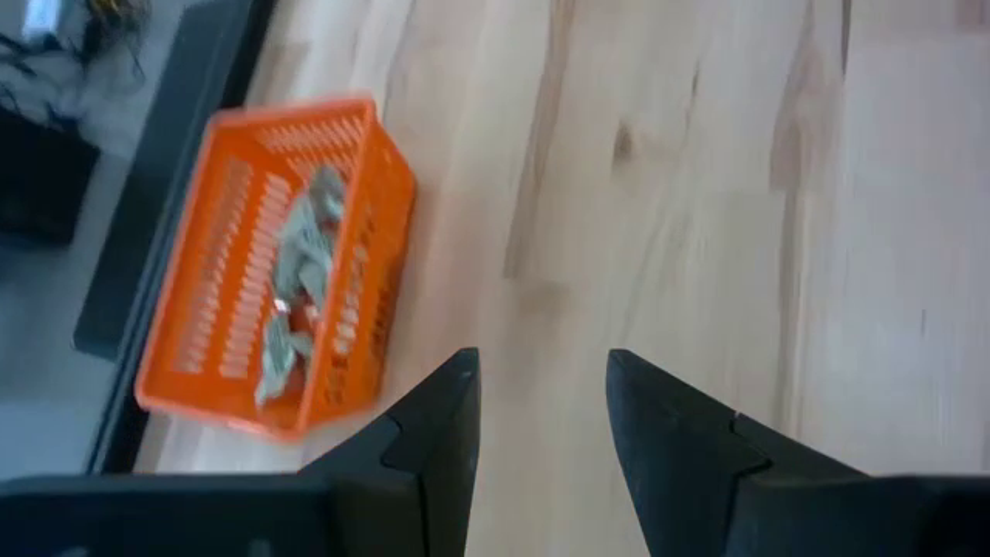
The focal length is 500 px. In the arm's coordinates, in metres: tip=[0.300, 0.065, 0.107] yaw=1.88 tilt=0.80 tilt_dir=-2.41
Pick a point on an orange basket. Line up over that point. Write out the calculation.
Orange basket: at (269, 147)
Going straight down, the gripper lands at: (628, 416)
Error right in the image ≈ -0.173 m
Error up in the image ≈ 0.148 m
Image right, in the arm's axes = (cos(yaw), sin(yaw)) = (cos(1.88), sin(1.88)) = (-0.304, 0.953)
Image up, in the arm's axes = (-sin(yaw), cos(yaw)) = (-0.953, -0.304)
Move = error right × image right + error up × image up = -0.173 × (-0.304, 0.953) + 0.148 × (-0.953, -0.304) = (-0.088, -0.210) m
New position = tip + move = (0.300, 0.065) + (-0.088, -0.210) = (0.212, -0.145) m
Length of the move = √((-0.088)² + (-0.210)²) = 0.228 m
Lined up already (within 0.02 m)? 0.228 ≥ 0.02, so no
